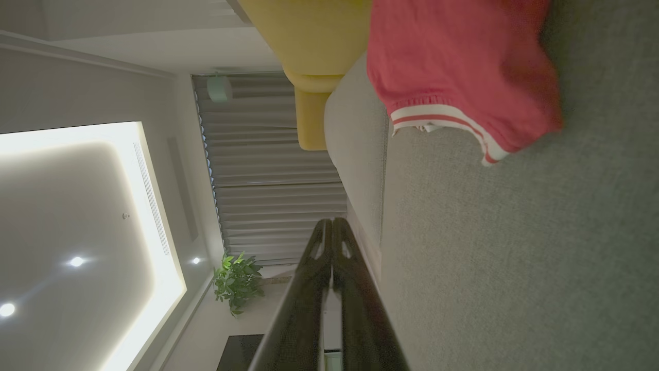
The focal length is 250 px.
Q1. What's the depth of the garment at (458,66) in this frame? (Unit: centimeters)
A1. 14 cm

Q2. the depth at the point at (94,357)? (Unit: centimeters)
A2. 211 cm

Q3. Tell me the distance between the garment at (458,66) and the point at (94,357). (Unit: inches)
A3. 127 in

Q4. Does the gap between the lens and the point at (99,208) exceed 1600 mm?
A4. yes

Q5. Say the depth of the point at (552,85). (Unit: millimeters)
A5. 108 mm

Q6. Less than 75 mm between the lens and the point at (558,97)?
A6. no

